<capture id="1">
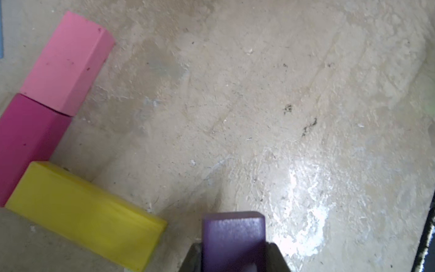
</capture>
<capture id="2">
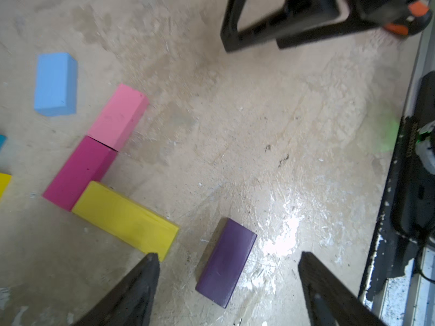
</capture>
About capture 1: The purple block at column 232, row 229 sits 91 millimeters from the camera.
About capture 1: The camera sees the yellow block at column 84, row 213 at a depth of 132 millimeters.
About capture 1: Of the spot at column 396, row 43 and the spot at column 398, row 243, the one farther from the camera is the spot at column 396, row 43.
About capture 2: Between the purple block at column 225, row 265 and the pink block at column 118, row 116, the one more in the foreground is the purple block.
